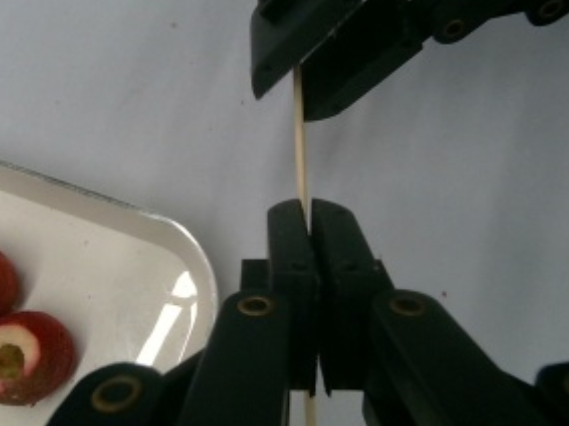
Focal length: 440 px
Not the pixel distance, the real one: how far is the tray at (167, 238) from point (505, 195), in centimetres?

12.3 centimetres

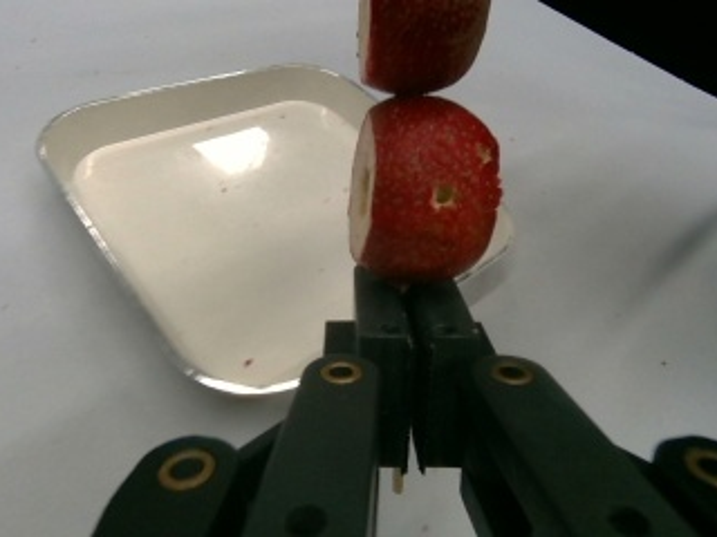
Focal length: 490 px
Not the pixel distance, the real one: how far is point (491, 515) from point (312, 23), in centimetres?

33.9 centimetres

